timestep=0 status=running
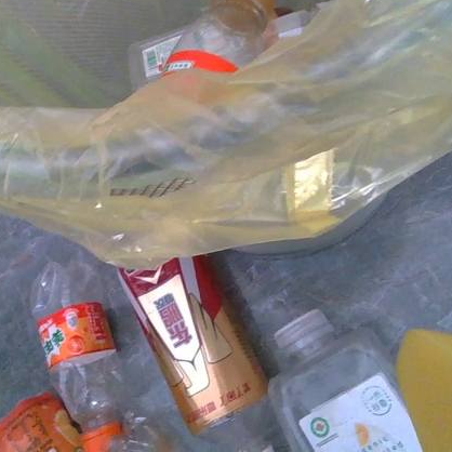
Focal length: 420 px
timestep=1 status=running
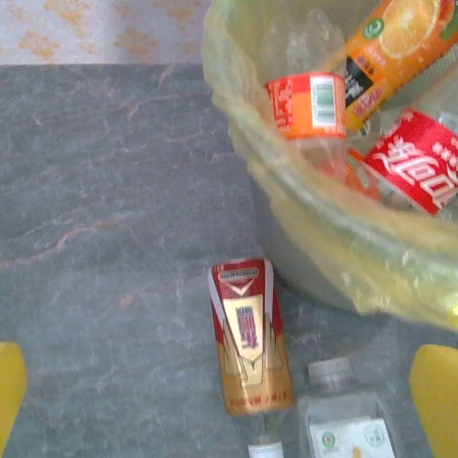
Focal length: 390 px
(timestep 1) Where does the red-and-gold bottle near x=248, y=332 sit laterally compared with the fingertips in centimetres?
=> right 2.8
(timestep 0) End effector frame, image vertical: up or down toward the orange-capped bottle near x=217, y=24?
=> up
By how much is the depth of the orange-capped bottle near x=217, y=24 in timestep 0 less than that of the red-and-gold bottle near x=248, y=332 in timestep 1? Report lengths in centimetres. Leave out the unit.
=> 7.4
